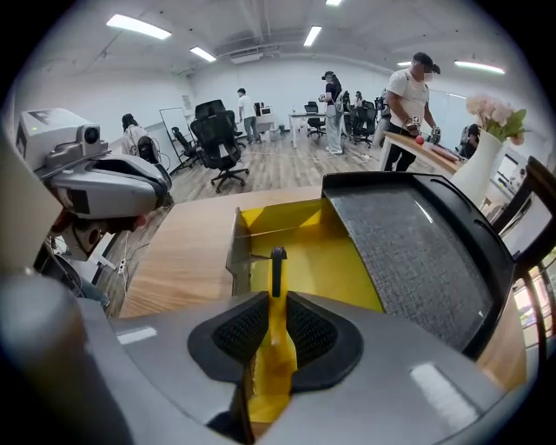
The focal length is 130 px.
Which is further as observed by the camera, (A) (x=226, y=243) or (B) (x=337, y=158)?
(B) (x=337, y=158)

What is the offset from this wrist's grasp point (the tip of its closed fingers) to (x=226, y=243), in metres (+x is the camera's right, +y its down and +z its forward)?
(-0.073, -0.028, 0.090)

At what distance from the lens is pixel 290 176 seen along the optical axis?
1928 mm

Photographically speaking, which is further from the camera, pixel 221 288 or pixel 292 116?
pixel 292 116

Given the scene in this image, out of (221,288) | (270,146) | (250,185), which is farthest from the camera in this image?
(270,146)

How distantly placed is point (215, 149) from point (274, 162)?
1.215 m

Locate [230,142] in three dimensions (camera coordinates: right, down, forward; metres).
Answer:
(-0.611, -1.112, 1.482)

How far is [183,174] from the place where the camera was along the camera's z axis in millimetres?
2769

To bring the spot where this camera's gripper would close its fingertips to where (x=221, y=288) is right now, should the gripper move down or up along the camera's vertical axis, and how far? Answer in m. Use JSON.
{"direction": "down", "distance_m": 0.025}

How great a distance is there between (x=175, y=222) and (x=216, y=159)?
1.640m

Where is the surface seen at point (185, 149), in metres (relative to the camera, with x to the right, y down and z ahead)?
(-2.365, -1.994, 2.680)

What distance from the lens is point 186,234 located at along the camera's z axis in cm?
21.9

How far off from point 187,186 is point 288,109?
4.381 m

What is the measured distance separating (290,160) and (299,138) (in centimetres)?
201.9

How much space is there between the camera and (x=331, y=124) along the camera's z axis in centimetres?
214.1

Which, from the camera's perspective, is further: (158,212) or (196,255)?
(158,212)

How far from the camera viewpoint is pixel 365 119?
2337 mm

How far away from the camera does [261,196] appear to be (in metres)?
0.268

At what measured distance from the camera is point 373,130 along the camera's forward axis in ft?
7.966

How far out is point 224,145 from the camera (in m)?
1.443

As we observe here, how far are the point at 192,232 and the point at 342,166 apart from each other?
246.9 cm

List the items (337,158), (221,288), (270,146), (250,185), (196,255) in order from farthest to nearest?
(270,146), (337,158), (250,185), (196,255), (221,288)

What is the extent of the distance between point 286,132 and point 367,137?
297.2cm

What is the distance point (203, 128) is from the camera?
1.144 metres

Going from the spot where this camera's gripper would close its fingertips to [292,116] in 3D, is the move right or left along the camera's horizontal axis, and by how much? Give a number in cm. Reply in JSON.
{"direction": "right", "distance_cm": 33.8}

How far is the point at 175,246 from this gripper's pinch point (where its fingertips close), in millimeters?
202

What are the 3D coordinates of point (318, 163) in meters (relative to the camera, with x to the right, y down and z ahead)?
(0.725, -1.133, 2.148)
